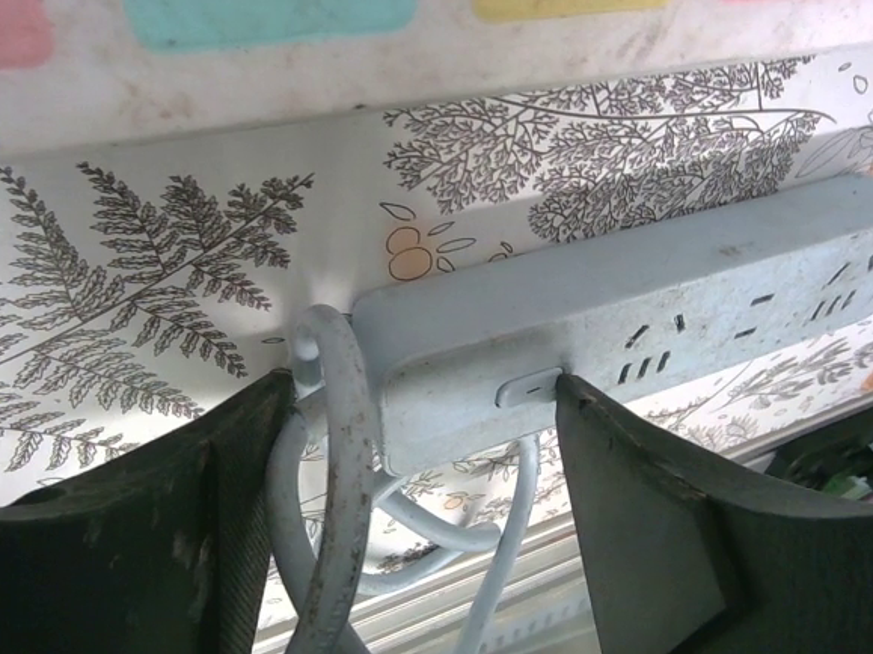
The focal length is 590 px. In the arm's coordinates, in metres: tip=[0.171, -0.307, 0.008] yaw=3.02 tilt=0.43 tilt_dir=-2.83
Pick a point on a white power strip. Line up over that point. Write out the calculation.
White power strip: at (240, 67)
Spot straight below the gripper: (419, 383)
Error right in the picture ~ -0.030 m
Error up in the picture ~ 0.087 m
Picture right, in the arm's axes = (cos(yaw), sin(yaw)) = (cos(3.02), sin(3.02)) = (-0.993, 0.121)
Picture up, in the arm's axes = (-sin(yaw), cos(yaw)) = (-0.121, -0.993)
Move = error right * picture right + error up * picture up = -0.030 * (-0.993, 0.121) + 0.087 * (-0.121, -0.993) = (0.019, -0.090) m
Target = tip + move = (0.171, -0.307) + (0.019, -0.090) = (0.190, -0.397) m
Distance to move = sqrt(0.019**2 + (-0.090)**2) = 0.092 m
Lined up before moving (within 0.02 m)? 0.092 >= 0.02, so no
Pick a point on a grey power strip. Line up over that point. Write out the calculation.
Grey power strip: at (617, 323)
Spot straight below the gripper: (419, 383)
Error right in the picture ~ 0.047 m
Error up in the picture ~ 0.015 m
Picture right, in the arm's axes = (cos(yaw), sin(yaw)) = (cos(3.02), sin(3.02)) = (-0.993, 0.121)
Picture up, in the arm's axes = (-sin(yaw), cos(yaw)) = (-0.121, -0.993)
Move = error right * picture right + error up * picture up = 0.047 * (-0.993, 0.121) + 0.015 * (-0.121, -0.993) = (-0.048, -0.009) m
Target = tip + move = (0.171, -0.307) + (-0.048, -0.009) = (0.123, -0.316) m
Distance to move = sqrt((-0.048)**2 + (-0.009)**2) = 0.049 m
Lined up before moving (within 0.02 m)? 0.049 >= 0.02, so no
